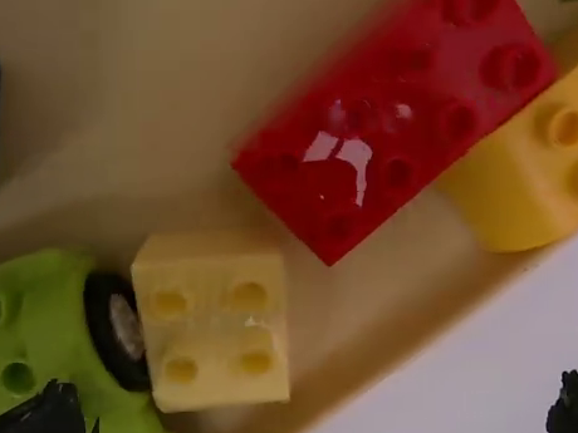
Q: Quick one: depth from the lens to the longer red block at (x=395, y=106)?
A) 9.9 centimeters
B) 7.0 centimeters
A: A
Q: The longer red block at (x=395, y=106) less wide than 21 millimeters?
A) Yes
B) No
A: B
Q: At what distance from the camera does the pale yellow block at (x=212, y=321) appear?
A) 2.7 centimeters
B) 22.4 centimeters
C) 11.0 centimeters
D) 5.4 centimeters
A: C
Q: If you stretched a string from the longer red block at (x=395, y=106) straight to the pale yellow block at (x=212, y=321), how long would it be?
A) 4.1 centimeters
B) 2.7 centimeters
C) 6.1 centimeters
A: C
